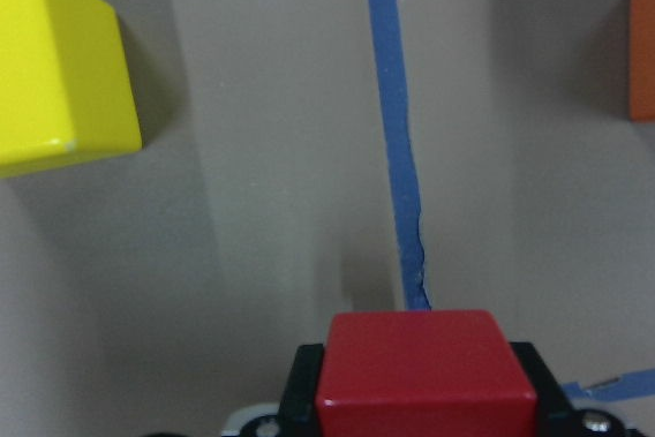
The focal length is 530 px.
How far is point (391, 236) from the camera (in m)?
0.18
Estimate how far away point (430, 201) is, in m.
0.18
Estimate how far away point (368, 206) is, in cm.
17.8
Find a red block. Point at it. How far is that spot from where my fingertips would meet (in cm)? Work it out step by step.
Where the fingertips would meet: pixel (413, 372), depth ≈ 16.0 cm
Red block: pixel (423, 383), depth ≈ 12.9 cm
Ahead = object depth - fingertip depth = 12.9 - 16.0 = -3.1 cm
Right of the fingertips ≈ 0.0 cm
Down from the fingertips ≈ -0.9 cm
Total distance = √(ahead² + right² + down²) = √((-3.1)² + 0.0² + (-0.9)²) = 3.2 cm
